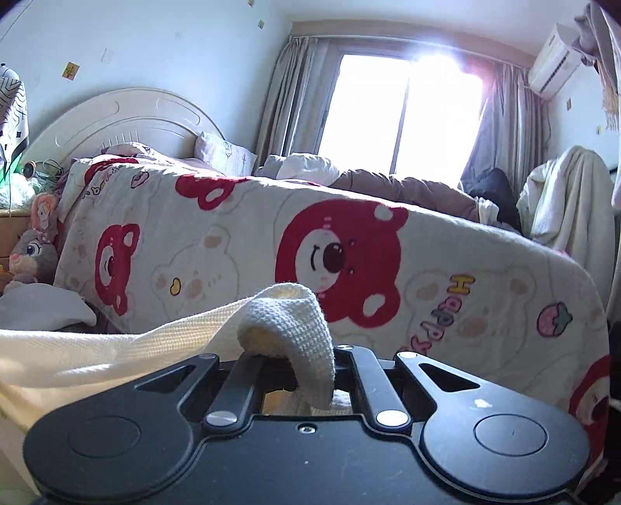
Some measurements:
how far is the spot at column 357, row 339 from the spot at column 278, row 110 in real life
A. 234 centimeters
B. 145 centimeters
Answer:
A
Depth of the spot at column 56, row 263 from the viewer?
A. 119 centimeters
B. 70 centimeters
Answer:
B
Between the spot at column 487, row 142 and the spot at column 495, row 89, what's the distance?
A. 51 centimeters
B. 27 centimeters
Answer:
A
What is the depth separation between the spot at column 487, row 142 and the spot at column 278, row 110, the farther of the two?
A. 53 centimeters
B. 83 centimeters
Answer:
A
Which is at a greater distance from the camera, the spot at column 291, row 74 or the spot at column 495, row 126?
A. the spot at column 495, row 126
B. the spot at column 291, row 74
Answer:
B
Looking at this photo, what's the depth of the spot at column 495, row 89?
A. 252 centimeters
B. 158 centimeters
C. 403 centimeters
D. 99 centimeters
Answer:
B
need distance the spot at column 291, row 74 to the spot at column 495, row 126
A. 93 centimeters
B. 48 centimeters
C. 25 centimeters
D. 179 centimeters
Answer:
D
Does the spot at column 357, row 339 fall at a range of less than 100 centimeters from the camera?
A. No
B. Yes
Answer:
B
